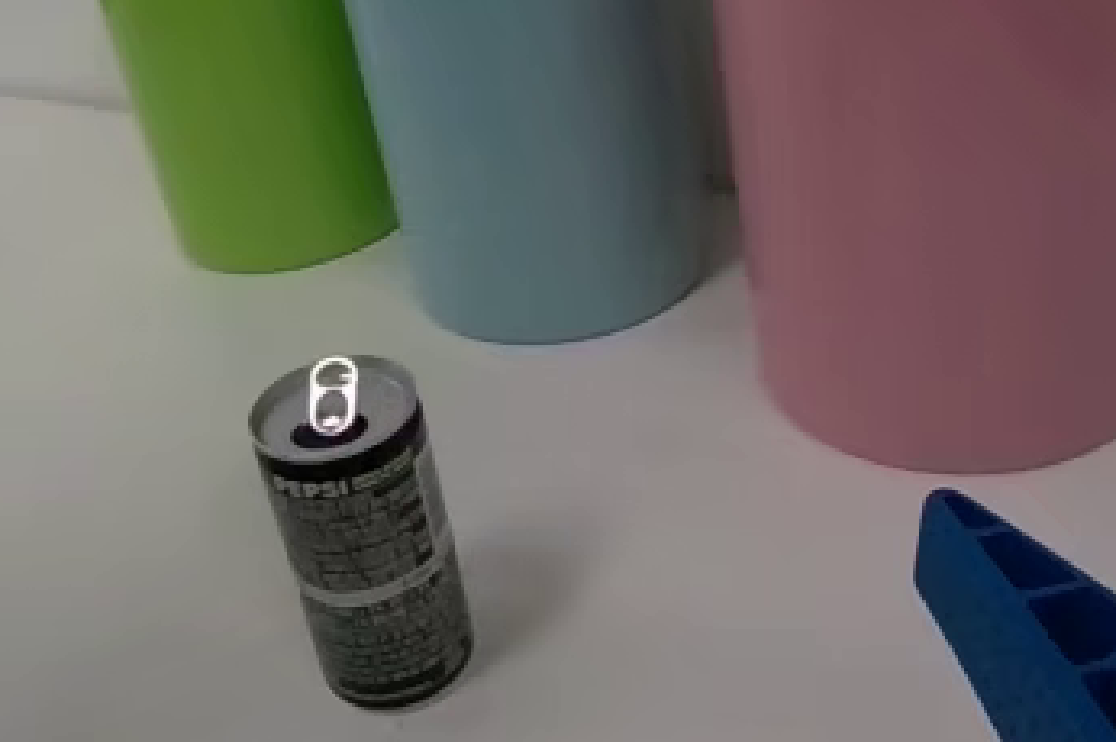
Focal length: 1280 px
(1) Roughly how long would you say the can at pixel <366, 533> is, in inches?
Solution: It measures roughly 4.5in.
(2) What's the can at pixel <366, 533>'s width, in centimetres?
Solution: I'd say 5.0cm.
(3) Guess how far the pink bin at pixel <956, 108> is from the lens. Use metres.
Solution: Depth: 0.396m.
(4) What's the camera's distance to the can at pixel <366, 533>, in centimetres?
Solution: I'd say 37.4cm.
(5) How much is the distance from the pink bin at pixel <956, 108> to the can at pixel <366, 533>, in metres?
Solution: The distance is about 0.224m.
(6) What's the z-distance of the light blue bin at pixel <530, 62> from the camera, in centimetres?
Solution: About 52.6cm.
